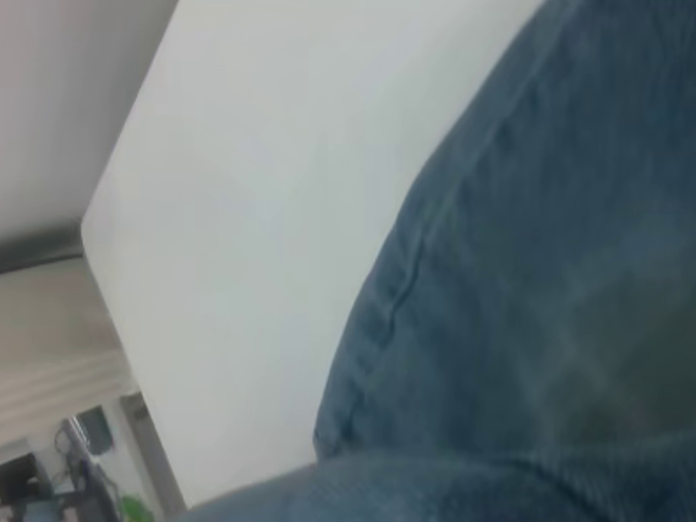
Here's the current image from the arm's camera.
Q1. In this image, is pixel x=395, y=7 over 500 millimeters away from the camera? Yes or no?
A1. No

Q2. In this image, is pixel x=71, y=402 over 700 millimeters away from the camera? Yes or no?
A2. Yes

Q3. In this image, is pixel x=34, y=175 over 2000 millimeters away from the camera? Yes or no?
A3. No

